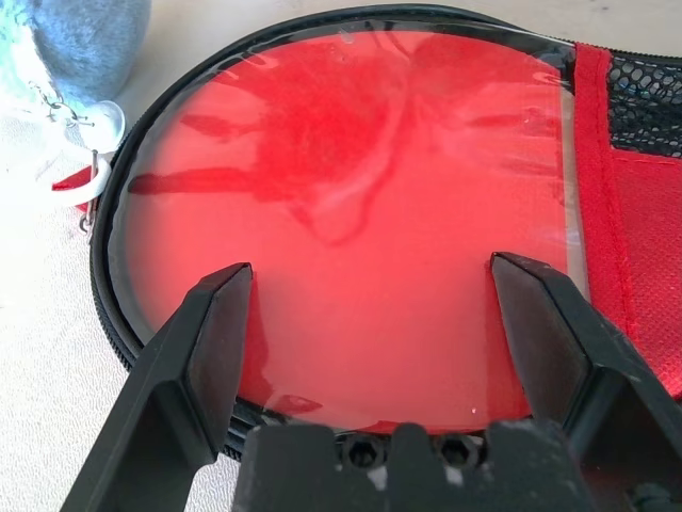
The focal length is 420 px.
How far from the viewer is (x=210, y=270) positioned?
134 mm

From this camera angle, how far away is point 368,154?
149 mm

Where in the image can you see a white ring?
[92, 138]

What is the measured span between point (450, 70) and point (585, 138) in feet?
0.181

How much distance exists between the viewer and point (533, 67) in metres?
0.159

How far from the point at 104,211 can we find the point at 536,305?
0.447 feet

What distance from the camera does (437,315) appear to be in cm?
12.4

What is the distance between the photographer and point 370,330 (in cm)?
12.3

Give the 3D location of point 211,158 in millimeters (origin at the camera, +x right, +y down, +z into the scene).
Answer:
(-47, -36, 153)

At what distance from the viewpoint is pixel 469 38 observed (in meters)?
0.168

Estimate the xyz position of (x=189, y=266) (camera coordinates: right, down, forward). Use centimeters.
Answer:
(-4.8, 0.3, 13.5)

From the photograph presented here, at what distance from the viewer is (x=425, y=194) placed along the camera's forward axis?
14.1 cm

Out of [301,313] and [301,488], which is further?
[301,313]

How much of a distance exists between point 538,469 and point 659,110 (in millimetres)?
156

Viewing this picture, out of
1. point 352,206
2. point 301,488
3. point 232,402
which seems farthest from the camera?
point 352,206

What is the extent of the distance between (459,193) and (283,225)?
59 mm

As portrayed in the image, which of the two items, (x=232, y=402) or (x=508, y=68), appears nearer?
(x=232, y=402)

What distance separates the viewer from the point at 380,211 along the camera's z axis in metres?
0.139
